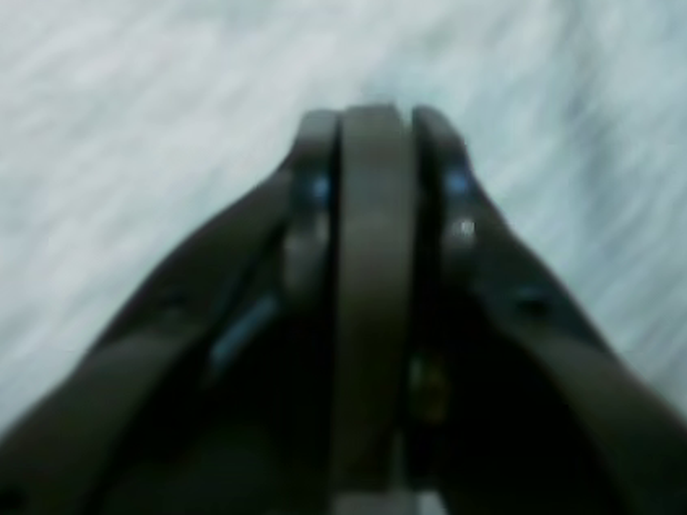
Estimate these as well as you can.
Operator: Looking at this photo, would you say pixel [99, 67] is nearer to the camera than pixel [669, 132]? Format: JSON
Robot: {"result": true}
Operator: How far is pixel [564, 114] from me, looking through this camera? In centimeters, please. Format: JSON
Robot: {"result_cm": 20.0}
Operator: What's the depth of pixel [47, 275] in this frame? In centimeters, please. Format: JSON
Robot: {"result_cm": 16.7}
Operator: Checking: how far is pixel [653, 340] from my camera right now? In centimeters, please. Format: JSON
Robot: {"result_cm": 19.5}
Operator: Looking at this photo, is pixel [528, 306] farther from the camera than pixel [324, 52]? Format: JSON
Robot: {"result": false}
